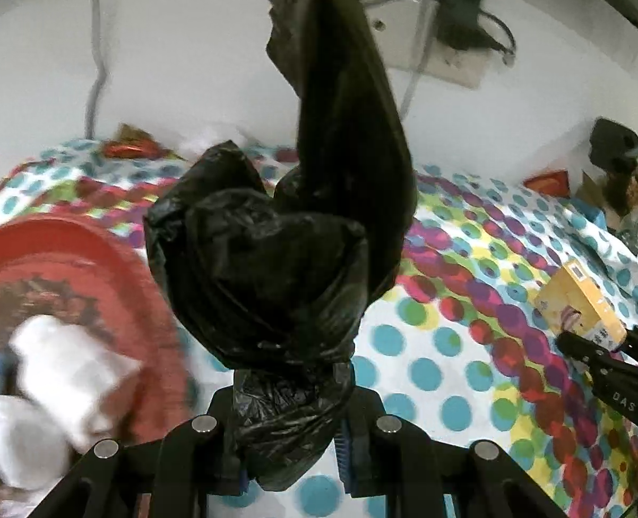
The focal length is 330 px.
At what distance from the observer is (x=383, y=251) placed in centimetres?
7.3

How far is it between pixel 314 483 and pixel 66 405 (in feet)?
0.44

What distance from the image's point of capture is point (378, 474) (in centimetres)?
6.3

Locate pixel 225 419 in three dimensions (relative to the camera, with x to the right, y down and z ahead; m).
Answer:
(-0.023, 0.039, 0.072)

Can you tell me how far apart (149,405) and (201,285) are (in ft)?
0.48

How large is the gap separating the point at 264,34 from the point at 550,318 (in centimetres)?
37.6

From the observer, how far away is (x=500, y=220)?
33.0cm

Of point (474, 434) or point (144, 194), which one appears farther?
point (144, 194)

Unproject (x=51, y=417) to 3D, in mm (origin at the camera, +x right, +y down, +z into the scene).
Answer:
(-135, 79, 109)

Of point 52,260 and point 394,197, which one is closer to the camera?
point 394,197

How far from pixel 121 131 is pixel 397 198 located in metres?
0.38

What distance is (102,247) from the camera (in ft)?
0.66

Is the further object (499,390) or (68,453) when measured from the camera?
(499,390)

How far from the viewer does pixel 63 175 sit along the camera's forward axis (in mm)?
264

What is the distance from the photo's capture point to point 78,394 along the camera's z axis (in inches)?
4.43

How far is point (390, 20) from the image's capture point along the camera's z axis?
0.25m

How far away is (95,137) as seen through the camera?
326 millimetres
